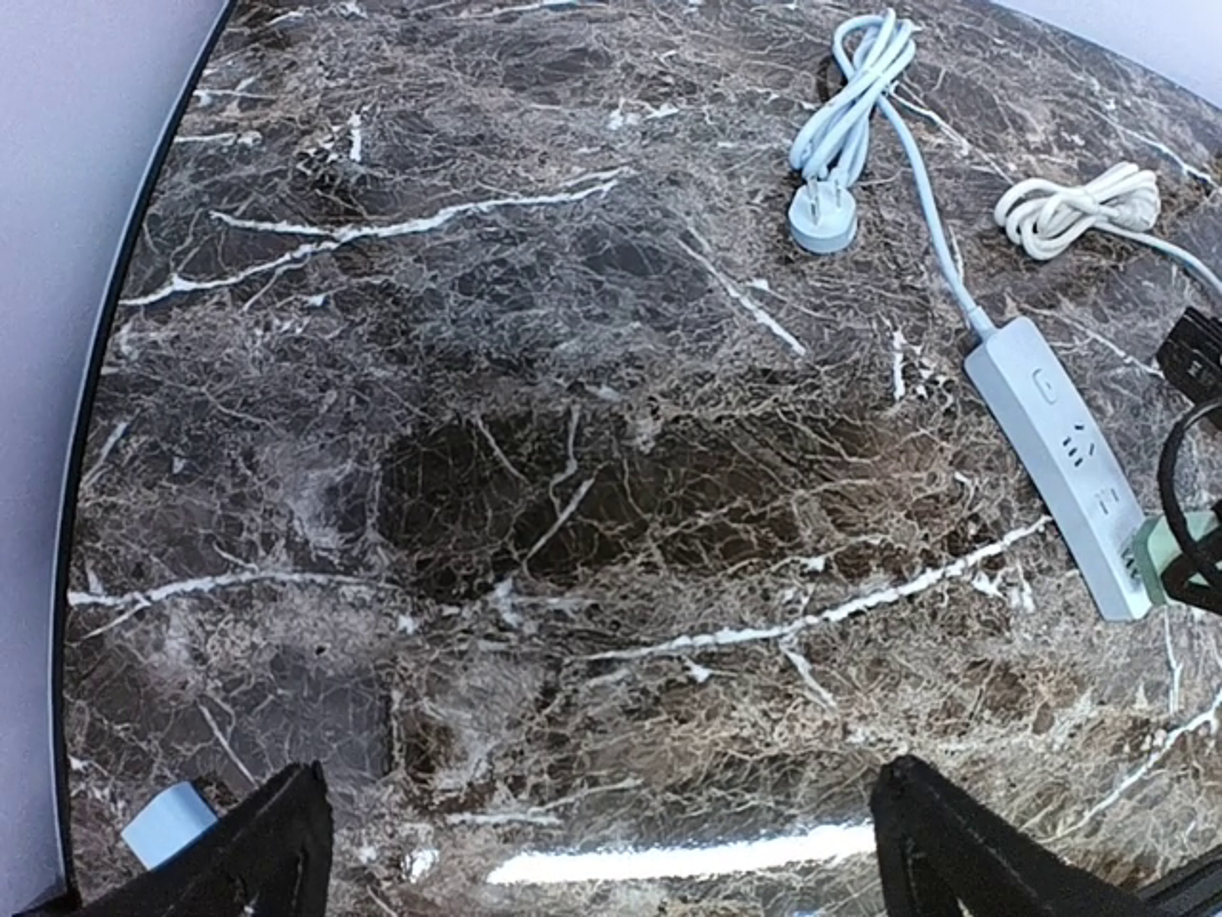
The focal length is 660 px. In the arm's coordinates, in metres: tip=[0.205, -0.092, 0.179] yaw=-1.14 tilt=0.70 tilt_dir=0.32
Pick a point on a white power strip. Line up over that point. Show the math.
White power strip: at (1016, 371)
Where the gripper would land: (570, 704)
Error right in the picture ≈ 0.224 m
Error up in the picture ≈ 0.145 m
Picture right, in the arm's axes = (cos(yaw), sin(yaw)) = (cos(-1.14), sin(-1.14)) = (0.418, -0.909)
Picture up, in the arm's axes = (-sin(yaw), cos(yaw)) = (0.909, 0.418)
Move = error right × picture right + error up × picture up = 0.224 × (0.418, -0.909) + 0.145 × (0.909, 0.418) = (0.225, -0.143) m
Target = tip + move = (0.205, -0.092) + (0.225, -0.143) = (0.430, -0.235) m
Distance to move = √(0.225² + (-0.143)²) = 0.267 m
Lined up already (within 0.02 m)? 0.267 ≥ 0.02, so no
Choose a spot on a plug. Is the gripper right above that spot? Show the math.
Plug: at (821, 211)
Where the gripper would land: (570, 704)
Error right in the picture ≈ 0.126 m
Error up in the picture ≈ 0.229 m
Picture right, in the arm's axes = (cos(yaw), sin(yaw)) = (cos(-1.14), sin(-1.14)) = (0.418, -0.909)
Picture up, in the arm's axes = (-sin(yaw), cos(yaw)) = (0.909, 0.418)
Move = error right × picture right + error up × picture up = 0.126 × (0.418, -0.909) + 0.229 × (0.909, 0.418) = (0.261, -0.019) m
Target = tip + move = (0.205, -0.092) + (0.261, -0.019) = (0.466, -0.111) m
Distance to move = √(0.261² + (-0.019)²) = 0.262 m
Lined up (within 0.02 m)? 0.262 ≥ 0.02, so no
